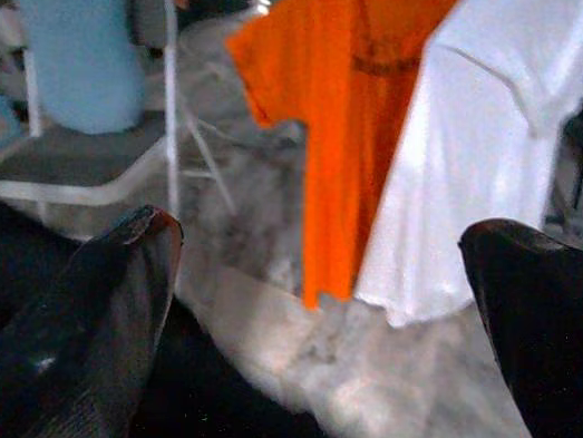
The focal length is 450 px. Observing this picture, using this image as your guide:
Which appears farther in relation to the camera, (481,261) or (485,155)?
(485,155)

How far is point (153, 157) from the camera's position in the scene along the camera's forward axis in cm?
97.3

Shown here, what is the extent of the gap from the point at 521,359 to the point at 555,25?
2.285 ft

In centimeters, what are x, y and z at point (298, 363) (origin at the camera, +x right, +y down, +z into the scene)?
(1.5, 31.4, 97.0)

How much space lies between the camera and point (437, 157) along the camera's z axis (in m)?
0.63

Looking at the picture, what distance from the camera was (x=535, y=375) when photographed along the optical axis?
74 mm

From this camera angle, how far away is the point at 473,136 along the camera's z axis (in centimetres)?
63.7

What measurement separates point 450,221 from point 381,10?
33.1cm

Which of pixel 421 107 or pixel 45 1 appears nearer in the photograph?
pixel 421 107

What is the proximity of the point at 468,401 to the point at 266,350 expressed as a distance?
1.397 feet

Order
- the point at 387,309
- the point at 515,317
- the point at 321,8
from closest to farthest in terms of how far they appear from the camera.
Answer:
the point at 515,317 < the point at 321,8 < the point at 387,309

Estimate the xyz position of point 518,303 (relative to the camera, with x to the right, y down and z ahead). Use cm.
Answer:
(4.0, 1.5, 7.9)

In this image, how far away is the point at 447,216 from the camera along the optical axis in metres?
0.70

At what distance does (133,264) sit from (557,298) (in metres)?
0.07

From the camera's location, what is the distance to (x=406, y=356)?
3.118ft

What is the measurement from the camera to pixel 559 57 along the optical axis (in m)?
0.65

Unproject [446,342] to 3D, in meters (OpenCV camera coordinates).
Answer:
(0.333, 0.266, 0.960)

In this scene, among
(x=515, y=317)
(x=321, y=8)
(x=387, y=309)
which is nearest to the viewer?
(x=515, y=317)

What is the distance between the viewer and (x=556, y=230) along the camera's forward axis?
3.774 ft

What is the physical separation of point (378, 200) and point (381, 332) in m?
0.37

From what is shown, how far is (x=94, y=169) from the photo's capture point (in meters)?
0.91

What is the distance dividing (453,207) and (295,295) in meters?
0.52

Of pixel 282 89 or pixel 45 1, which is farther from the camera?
pixel 45 1
